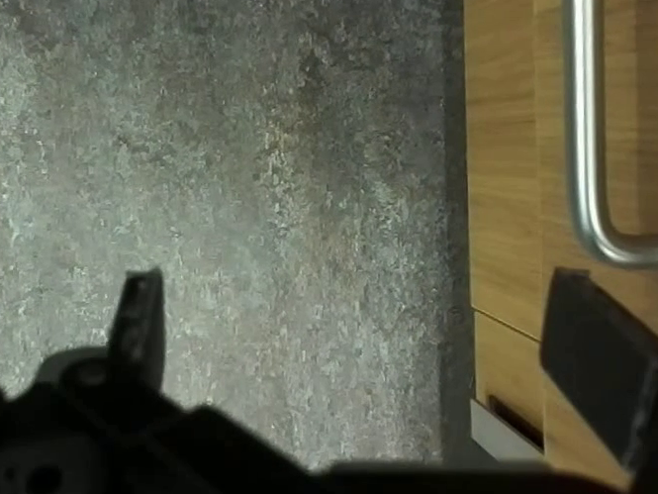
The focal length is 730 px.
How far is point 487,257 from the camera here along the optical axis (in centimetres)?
81.7

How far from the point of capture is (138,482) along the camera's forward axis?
0.095 meters

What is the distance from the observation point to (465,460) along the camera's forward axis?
0.995 m

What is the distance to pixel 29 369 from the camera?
0.865 m

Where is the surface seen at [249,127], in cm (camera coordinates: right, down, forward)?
(-9.8, -14.9, 89.1)

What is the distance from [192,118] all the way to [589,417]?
2.546 feet

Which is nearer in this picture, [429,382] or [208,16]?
[208,16]

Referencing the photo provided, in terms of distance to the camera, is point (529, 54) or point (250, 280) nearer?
point (529, 54)

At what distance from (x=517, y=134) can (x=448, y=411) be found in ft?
1.325

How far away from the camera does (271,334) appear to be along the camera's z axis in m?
0.925

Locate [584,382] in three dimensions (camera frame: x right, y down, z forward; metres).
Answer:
(0.050, 0.027, 0.156)

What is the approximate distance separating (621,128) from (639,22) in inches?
3.11

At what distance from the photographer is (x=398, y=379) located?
0.966m

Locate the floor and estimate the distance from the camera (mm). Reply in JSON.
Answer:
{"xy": [219, 148], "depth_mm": 885}

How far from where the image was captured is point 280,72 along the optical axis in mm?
892

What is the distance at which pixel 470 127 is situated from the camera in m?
0.838

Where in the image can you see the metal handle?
[585, 48]

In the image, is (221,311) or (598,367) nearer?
(598,367)

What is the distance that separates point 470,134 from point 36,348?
0.576 m
